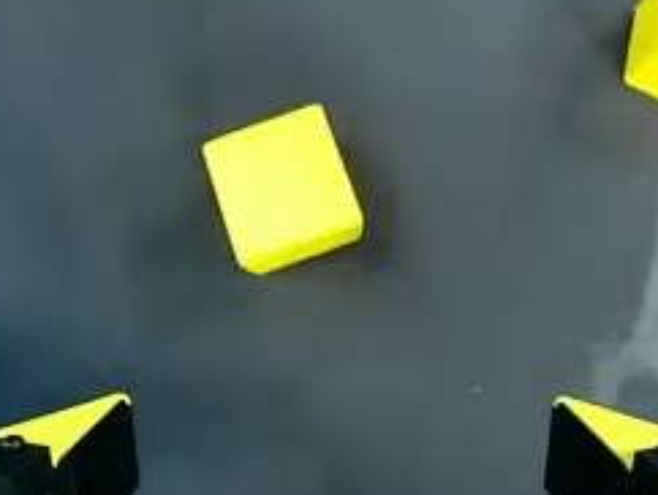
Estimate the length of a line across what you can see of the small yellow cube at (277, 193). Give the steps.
Physical span ≈ 3.0 cm
Endpoints: (221, 214), (346, 168)
Apparent span = √((346 − 221)² + (214 − 168)²) = 133 px
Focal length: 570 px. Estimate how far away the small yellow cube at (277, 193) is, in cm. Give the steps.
Distance from the camera = focal length × physical span / apparent span = 570 × 3.0 / 133 = 12.9 cm
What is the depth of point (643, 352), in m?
0.148
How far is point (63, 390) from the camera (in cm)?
14.9
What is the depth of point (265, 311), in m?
0.153
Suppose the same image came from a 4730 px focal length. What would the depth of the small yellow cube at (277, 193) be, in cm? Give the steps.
Distance from the camera = focal length × physical span / apparent span = 4730 × 3.0 / 133 = 106.7 cm
